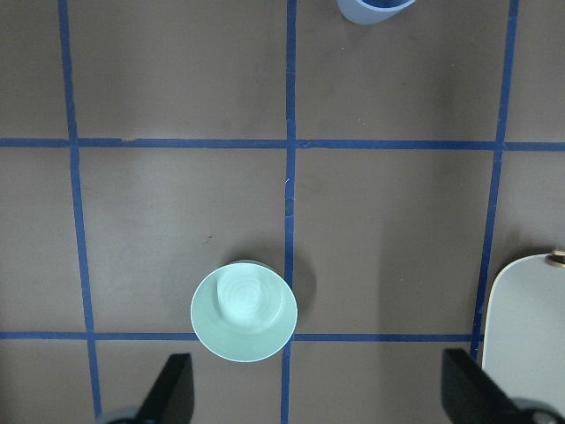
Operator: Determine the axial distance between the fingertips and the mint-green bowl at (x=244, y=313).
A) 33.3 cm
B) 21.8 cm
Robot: A
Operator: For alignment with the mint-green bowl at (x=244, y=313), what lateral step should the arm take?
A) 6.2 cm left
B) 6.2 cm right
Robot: A
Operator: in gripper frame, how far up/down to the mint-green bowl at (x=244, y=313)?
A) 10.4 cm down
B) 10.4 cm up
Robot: A
